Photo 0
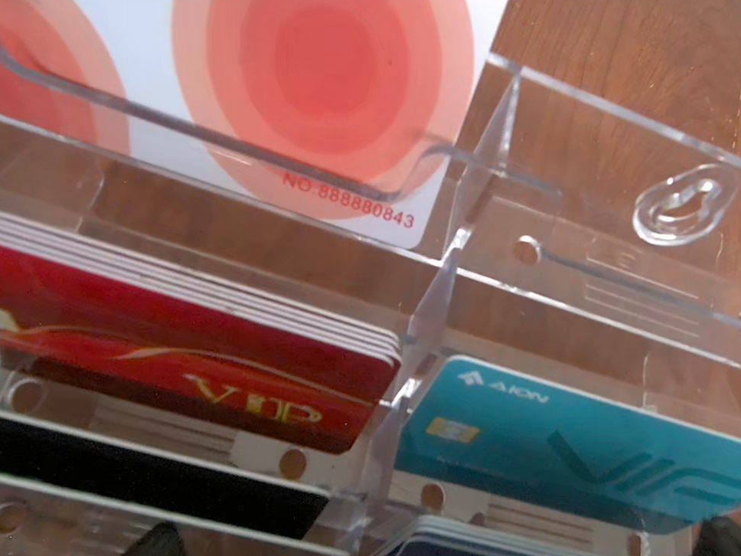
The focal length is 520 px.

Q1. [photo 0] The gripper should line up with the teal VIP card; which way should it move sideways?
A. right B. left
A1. A

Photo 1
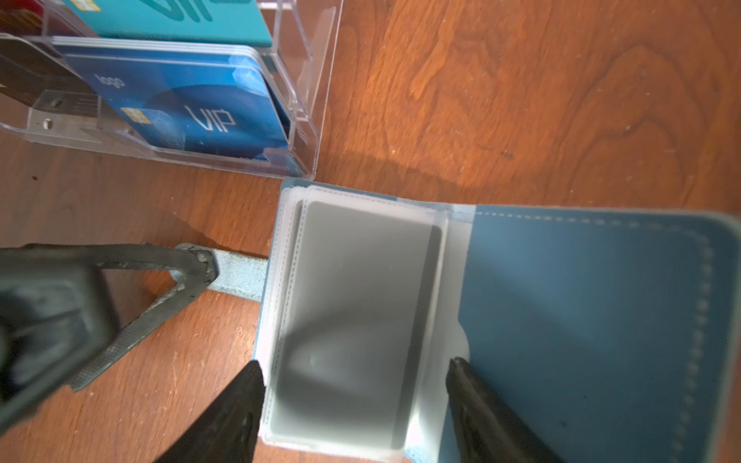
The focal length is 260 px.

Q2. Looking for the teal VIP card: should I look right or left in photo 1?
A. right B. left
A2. B

